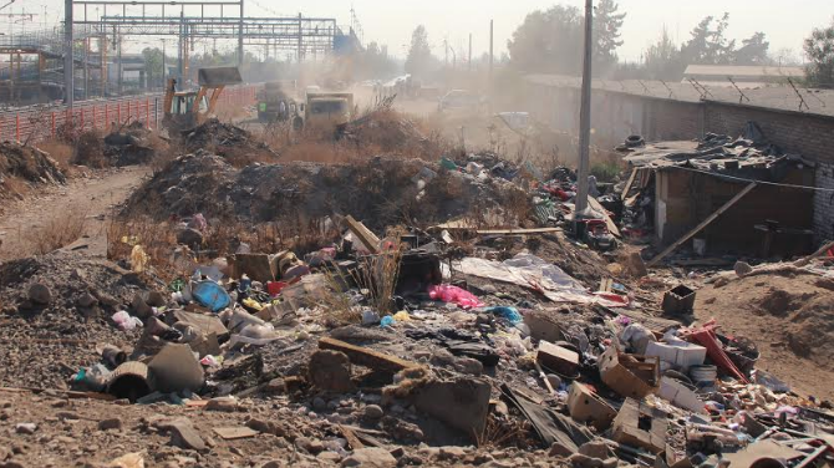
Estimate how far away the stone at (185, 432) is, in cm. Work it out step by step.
Opposite edges: (179, 417), (200, 451)
Actual span ≈ 26.5 cm
Span in pixels = sqrt((200 - 179)^2 + (451 - 417)^2) = 40 px
Focal length ≈ 840 px
Depth = focal length * actual span / span in pixels = 840 * 26.5 / 40 = 556.5 cm
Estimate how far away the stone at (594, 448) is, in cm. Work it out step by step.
Opposite edges: (579, 446), (610, 452)
Actual span ≈ 22.7 cm
Span in pixels = sqrt((610 - 579)^2 + (452 - 446)^2) = 32 px
Depth = focal length * actual span / span in pixels = 840 * 22.7 / 32 = 595.9 cm
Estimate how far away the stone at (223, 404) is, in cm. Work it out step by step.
Opposite edges: (206, 402), (238, 404)
Actual span ≈ 25.6 cm
Span in pixels = sqrt((238 - 206)^2 + (404 - 402)^2) = 32 px
Depth = focal length * actual span / span in pixels = 840 * 25.6 / 32 = 672.0 cm
